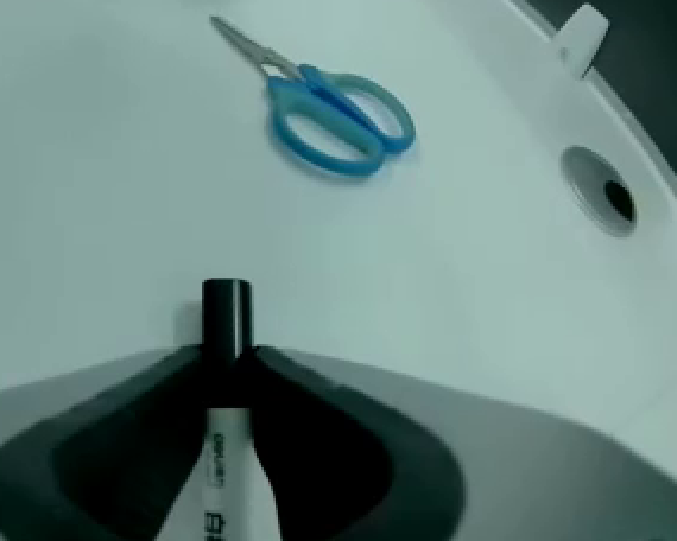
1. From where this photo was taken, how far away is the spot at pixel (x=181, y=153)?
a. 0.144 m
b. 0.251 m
a
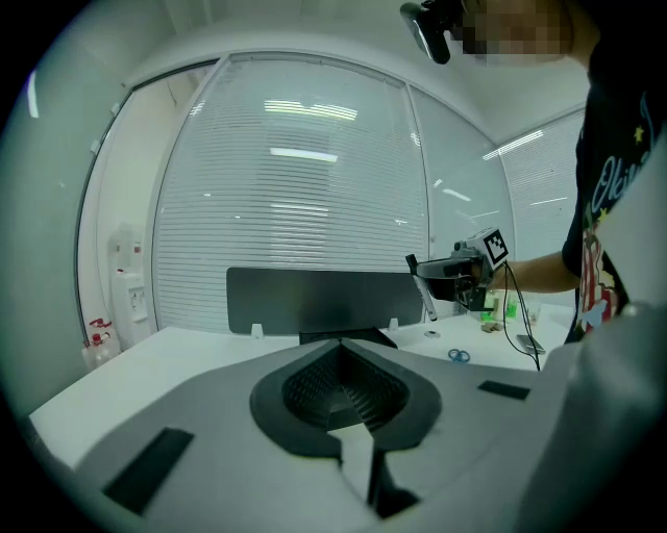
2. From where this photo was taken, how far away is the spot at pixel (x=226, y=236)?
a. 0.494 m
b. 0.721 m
a
